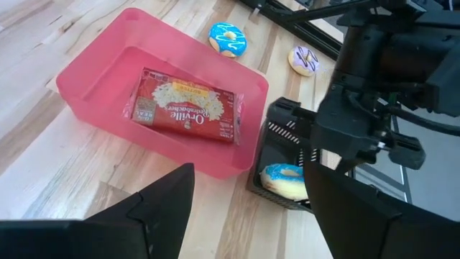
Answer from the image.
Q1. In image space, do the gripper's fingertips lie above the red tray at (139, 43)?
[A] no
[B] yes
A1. A

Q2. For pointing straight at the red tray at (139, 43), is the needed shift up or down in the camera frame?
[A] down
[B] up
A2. B

